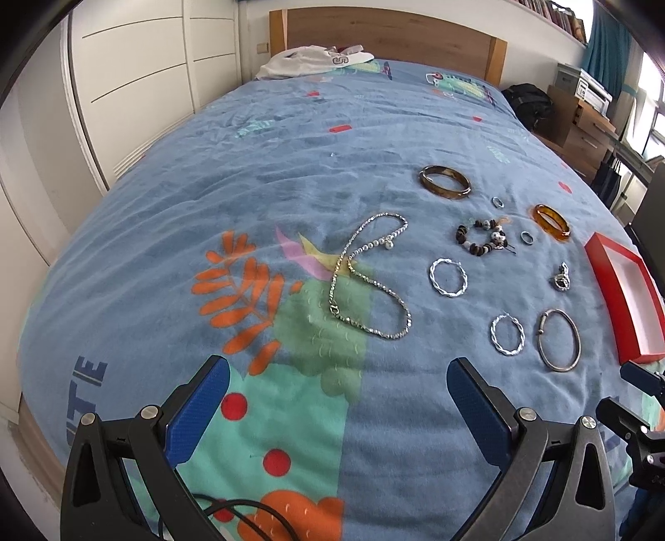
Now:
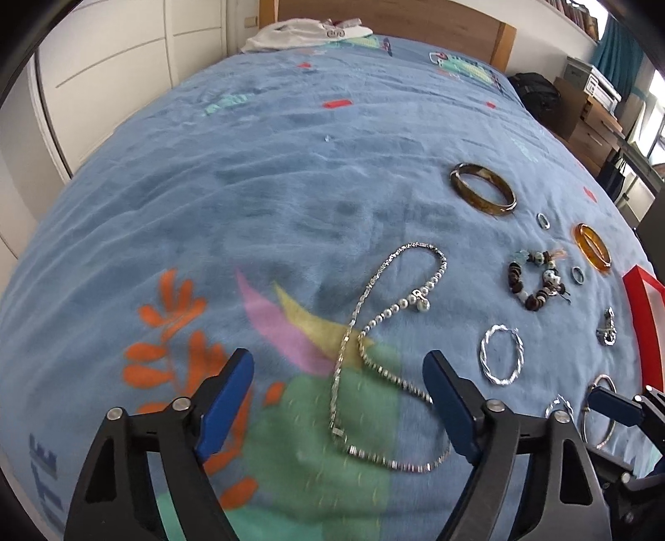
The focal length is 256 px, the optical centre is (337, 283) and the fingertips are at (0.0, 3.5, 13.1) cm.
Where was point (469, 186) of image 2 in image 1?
[431, 180]
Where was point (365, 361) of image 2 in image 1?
[351, 270]
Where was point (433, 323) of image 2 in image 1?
[396, 255]
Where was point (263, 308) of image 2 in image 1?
[292, 245]
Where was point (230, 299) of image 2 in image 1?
[271, 243]
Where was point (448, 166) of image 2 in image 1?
[418, 169]
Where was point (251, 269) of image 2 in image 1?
[284, 226]
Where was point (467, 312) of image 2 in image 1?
[420, 250]
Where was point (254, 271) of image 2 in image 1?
[286, 227]
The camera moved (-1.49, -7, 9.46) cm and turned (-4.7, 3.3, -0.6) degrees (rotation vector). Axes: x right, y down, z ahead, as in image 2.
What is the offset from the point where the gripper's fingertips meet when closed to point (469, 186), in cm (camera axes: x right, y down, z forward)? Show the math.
Match in image 1: (431, 180)
Lens distortion: too large to triangulate
Depth ~ 21.8 cm
Right of the camera ~ 13.1 cm
Down from the camera ~ -9.7 cm
Offset = (right, down, depth) - fingertips = (13.1, -9.7, 21.8) - (0.0, 3.5, 13.1) = (13.1, -13.2, 8.7) cm
Between the fingers? no
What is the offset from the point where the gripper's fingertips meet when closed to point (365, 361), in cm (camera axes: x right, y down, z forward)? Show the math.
Match in image 1: (351, 270)
Lens distortion: small
With the camera's turn undone = (351, 270) rotated by (4.7, -3.3, 0.6) degrees = (337, 249)
Parallax in y = 249 - 361 = -112 px
Pixels from centre = 249 - 283 = -34 px
Depth = (focal length * move down - pixels from centre * move ahead) / parallax = (256 * (-7) - (-34) * 9.46) / (-112) = (-1792 - (-321.64)) / (-112) = -1470.36 / (-112) = 13.1 cm
Right of the camera = (x - centre x) * depth / focal length = (365 - 337) * 13.1 / 256 = 1.4 cm
Down from the camera = (y - centre y) * depth / focal length = (361 - 283) * 13.1 / 256 = 4.0 cm
Offset = (right, down, depth) - fingertips = (1.4, 4.0, 13.1) - (0.0, 3.5, 13.1) = (1.4, 0.5, 0.0) cm
Between the fingers? yes
